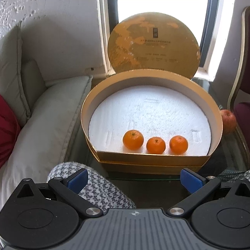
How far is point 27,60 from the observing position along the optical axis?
523 millimetres

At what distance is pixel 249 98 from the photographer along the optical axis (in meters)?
0.473

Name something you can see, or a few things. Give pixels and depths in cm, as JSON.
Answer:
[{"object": "apple", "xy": [230, 120], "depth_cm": 33.4}]

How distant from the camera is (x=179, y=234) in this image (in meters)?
0.040

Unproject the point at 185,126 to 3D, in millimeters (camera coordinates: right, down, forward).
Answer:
(171, 3, 384)

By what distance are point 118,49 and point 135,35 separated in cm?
8.3

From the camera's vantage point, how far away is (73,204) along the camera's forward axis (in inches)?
2.50

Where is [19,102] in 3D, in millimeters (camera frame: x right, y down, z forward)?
(-424, -97, 459)

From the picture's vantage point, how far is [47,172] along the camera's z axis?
0.328m

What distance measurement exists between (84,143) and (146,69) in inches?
12.37

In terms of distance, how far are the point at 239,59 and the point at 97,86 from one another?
0.596m

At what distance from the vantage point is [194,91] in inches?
16.50

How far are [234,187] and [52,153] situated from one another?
40.1cm

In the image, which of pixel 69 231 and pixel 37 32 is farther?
pixel 37 32

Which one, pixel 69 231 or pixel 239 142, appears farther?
pixel 239 142

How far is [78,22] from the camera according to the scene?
441 millimetres

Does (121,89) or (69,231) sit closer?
(69,231)

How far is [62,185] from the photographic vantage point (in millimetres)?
82
